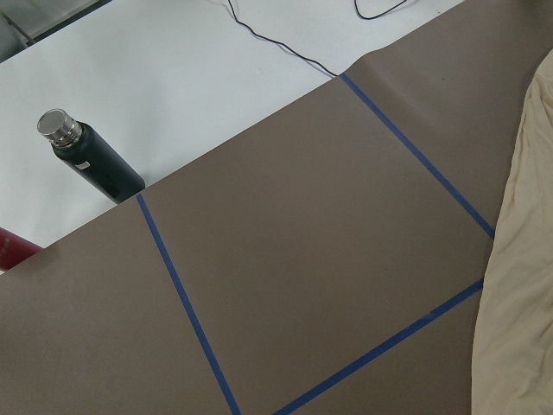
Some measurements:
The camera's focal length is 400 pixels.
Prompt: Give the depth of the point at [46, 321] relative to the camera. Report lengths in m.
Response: 0.598m

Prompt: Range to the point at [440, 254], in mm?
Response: 534mm

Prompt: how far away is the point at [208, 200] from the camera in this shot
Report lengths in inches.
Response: 25.0in

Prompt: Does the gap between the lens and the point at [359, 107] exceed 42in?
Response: No

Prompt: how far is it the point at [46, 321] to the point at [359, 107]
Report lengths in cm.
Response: 58.6cm

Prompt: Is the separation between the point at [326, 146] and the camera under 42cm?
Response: No

